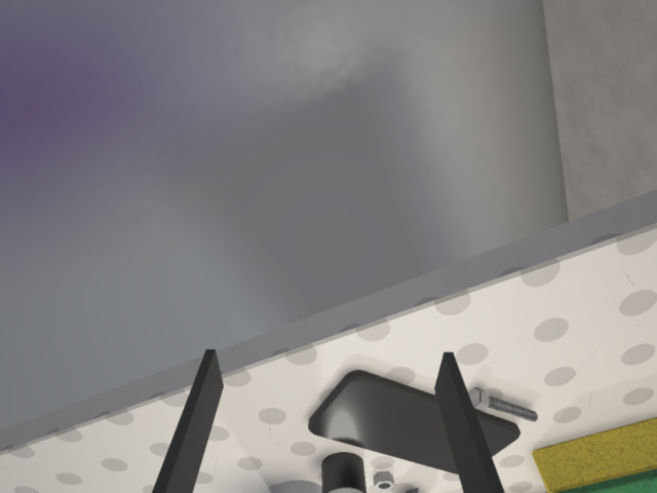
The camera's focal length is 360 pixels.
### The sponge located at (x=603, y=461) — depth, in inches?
11.0 inches.

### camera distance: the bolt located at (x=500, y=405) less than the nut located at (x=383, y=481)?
Yes.

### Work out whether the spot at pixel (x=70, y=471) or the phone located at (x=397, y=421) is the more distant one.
The spot at pixel (x=70, y=471).

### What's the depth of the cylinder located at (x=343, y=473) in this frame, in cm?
28.8 centimetres.

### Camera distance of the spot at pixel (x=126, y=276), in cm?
102.8 centimetres.

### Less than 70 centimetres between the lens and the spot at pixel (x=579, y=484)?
Yes.

